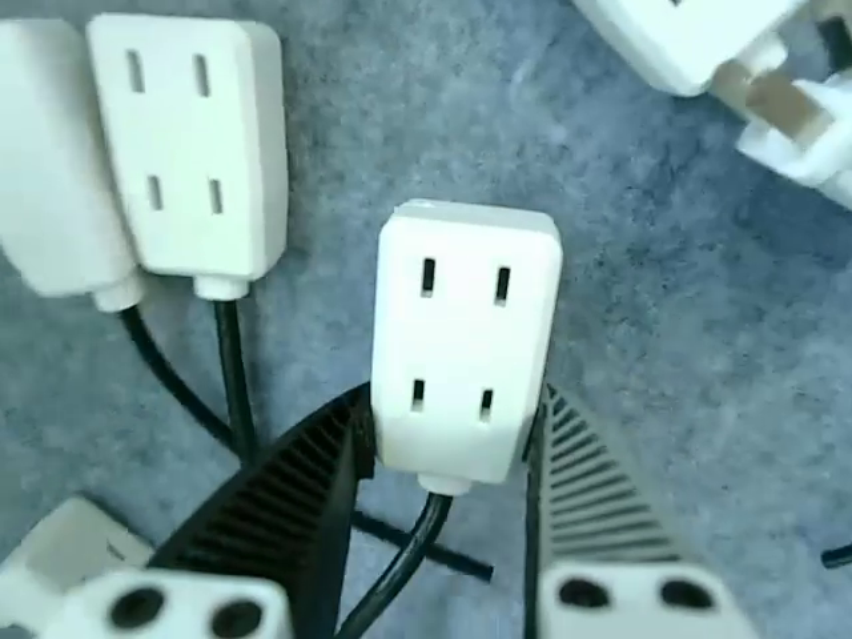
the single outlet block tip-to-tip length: 2.4 inches
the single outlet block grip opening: 1.3 inches
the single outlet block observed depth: 4.3 inches
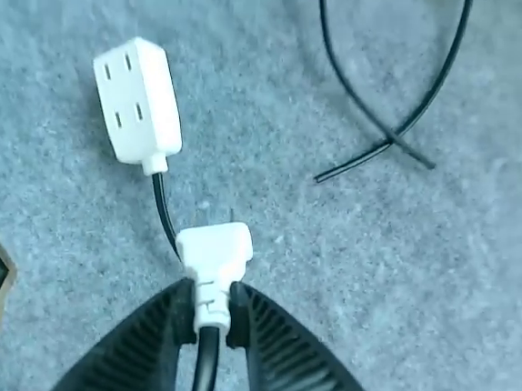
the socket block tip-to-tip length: 2.3 inches
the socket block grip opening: 1.3 inches
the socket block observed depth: 7.2 inches
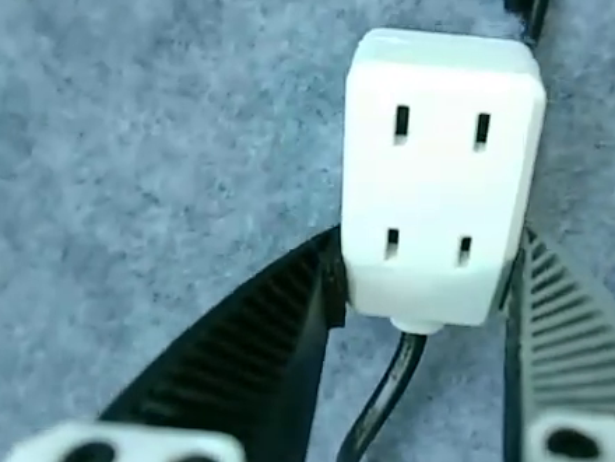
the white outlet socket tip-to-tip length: 2.2 inches
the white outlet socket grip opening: 1.2 inches
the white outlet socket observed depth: 4.0 inches
